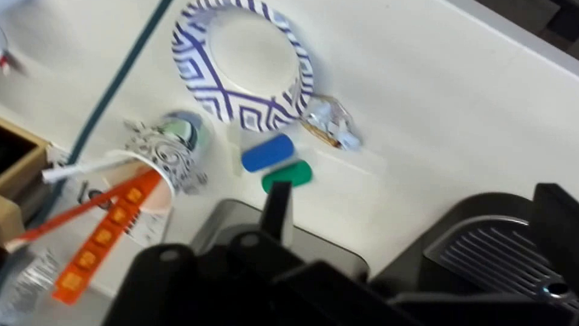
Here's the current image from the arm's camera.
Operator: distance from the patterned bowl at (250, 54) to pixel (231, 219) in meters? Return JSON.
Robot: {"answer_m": 0.212}
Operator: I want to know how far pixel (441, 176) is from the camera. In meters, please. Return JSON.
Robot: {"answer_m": 0.459}
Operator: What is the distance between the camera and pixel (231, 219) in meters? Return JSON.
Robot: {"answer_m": 0.549}
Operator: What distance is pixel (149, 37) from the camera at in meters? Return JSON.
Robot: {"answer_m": 0.452}
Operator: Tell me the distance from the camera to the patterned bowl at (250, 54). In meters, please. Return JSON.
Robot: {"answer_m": 0.434}
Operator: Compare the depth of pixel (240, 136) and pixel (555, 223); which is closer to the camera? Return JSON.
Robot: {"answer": "pixel (555, 223)"}
